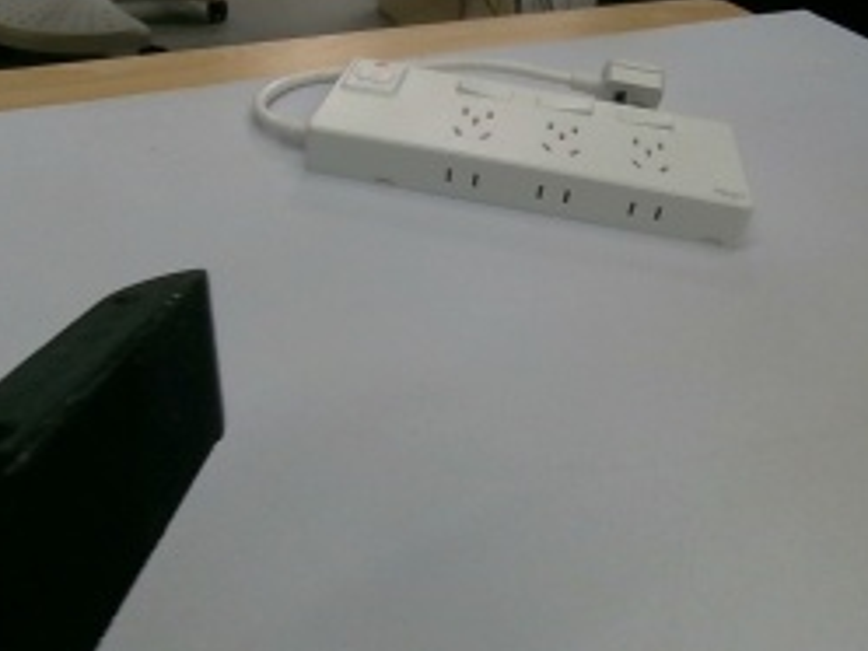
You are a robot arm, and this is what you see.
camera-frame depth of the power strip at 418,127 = 37 centimetres
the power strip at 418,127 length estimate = 21 centimetres
